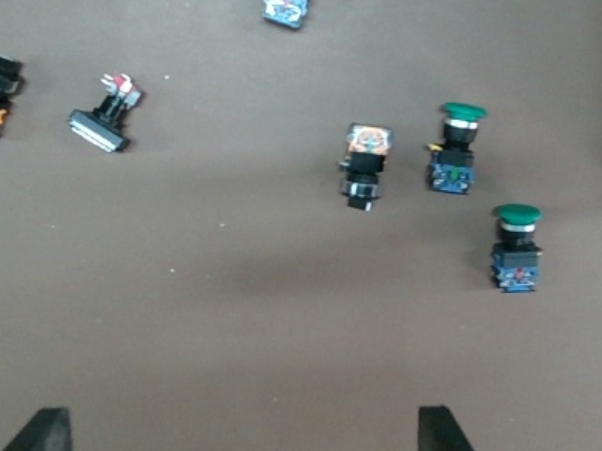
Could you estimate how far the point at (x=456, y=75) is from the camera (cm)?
~53.8 cm
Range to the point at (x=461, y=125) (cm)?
~52.3 cm
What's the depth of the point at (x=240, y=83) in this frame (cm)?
~53.6 cm
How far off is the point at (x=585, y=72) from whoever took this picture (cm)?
~53.9 cm
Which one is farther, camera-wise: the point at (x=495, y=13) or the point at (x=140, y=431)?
The point at (x=140, y=431)
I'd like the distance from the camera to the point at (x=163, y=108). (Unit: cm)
~54.0 cm
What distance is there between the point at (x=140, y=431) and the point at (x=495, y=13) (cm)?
~53.9 cm
